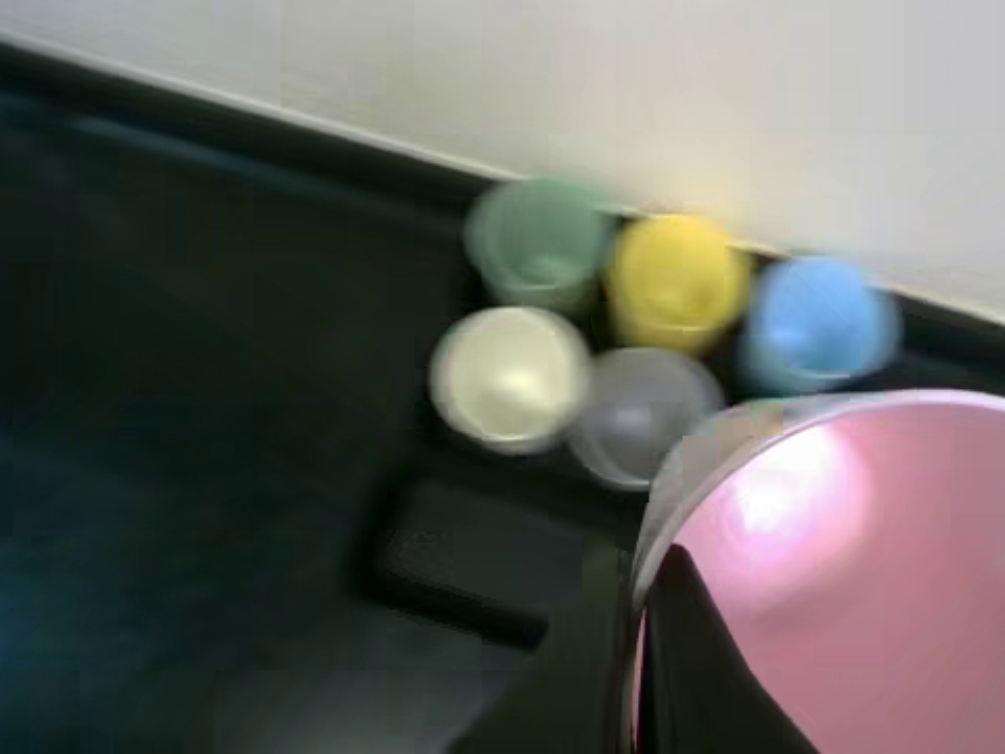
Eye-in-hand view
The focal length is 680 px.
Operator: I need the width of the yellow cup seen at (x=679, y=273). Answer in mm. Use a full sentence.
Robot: Edge to edge, the yellow cup seen at (x=679, y=273) spans 87 millimeters.
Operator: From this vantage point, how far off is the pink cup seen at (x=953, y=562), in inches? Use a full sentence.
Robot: From the viewpoint of this photo, the pink cup seen at (x=953, y=562) is 5.2 inches away.
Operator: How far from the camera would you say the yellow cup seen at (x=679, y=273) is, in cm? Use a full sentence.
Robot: In this image, the depth of the yellow cup seen at (x=679, y=273) is roughly 42.5 centimeters.
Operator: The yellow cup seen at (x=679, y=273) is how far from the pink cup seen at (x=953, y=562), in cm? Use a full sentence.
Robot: The vector from the pink cup seen at (x=953, y=562) to the yellow cup seen at (x=679, y=273) has a length of 31.1 centimeters.
